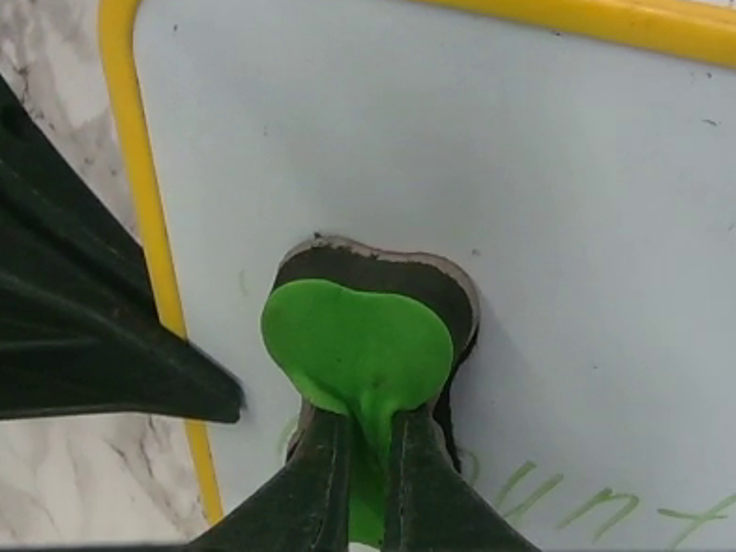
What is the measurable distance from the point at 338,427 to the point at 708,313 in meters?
0.067

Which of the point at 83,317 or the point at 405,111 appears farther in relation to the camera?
the point at 83,317

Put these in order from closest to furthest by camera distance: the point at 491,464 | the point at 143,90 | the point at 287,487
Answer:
the point at 287,487 → the point at 143,90 → the point at 491,464

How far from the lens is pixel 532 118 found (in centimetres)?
11.5

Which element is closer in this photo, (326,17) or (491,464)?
(326,17)

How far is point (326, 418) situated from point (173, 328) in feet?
0.200

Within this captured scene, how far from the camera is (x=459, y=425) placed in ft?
0.535

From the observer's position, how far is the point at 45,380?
19.1 cm

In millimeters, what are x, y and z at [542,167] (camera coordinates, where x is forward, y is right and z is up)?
(119, 28, 17)

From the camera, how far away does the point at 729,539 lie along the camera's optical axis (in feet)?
0.512

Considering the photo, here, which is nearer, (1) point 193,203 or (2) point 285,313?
(2) point 285,313

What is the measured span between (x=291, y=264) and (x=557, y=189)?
0.155ft

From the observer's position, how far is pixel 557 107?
0.370ft

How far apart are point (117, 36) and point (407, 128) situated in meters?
0.054

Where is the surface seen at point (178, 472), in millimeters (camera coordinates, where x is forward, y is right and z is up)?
(332, -85, -89)

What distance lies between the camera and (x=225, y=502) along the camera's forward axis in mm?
221

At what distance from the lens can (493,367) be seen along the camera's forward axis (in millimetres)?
148

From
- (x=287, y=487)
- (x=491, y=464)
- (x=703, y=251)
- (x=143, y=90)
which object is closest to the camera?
(x=287, y=487)

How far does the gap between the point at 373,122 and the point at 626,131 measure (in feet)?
0.134

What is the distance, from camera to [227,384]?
0.587 ft

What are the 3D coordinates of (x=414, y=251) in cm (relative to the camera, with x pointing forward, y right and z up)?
(13.6, 0.9, 0.4)

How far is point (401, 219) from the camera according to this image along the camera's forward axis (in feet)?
0.437

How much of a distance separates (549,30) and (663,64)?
0.056 ft
